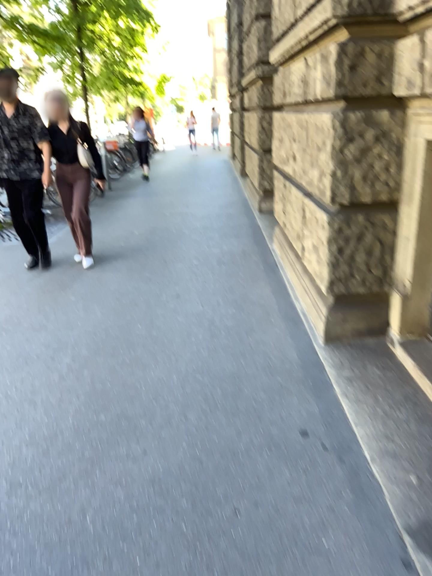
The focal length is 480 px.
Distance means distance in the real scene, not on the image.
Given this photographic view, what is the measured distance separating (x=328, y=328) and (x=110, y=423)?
1.31m

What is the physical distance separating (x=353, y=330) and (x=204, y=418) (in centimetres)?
105

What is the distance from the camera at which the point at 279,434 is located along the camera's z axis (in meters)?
2.06

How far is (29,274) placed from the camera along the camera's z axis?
14.8 ft

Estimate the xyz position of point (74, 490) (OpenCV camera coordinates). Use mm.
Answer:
(-540, 773, 1831)

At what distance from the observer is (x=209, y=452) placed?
1.99 meters

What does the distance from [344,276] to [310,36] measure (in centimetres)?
131

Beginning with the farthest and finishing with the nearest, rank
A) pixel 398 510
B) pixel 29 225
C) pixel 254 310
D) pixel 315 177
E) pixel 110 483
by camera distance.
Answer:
pixel 29 225 → pixel 254 310 → pixel 315 177 → pixel 110 483 → pixel 398 510

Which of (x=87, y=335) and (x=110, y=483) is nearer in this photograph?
(x=110, y=483)

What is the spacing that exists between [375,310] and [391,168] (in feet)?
2.62

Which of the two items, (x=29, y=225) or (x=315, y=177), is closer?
(x=315, y=177)

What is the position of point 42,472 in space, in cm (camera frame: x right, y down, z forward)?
(-70, 75, 194)

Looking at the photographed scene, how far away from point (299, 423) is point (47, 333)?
189 centimetres

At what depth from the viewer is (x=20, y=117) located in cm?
433

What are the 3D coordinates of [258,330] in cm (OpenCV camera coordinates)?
(27, 28, 307)

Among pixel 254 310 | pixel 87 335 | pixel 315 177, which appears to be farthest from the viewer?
pixel 254 310

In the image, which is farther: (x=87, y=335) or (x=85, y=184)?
(x=85, y=184)

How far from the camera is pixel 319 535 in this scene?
156 centimetres

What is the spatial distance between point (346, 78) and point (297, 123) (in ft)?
2.88

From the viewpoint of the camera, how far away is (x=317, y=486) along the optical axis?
1.77 m

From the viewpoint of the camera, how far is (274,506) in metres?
1.69

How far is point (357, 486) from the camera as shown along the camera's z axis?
175 centimetres

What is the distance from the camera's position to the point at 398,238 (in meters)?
2.45
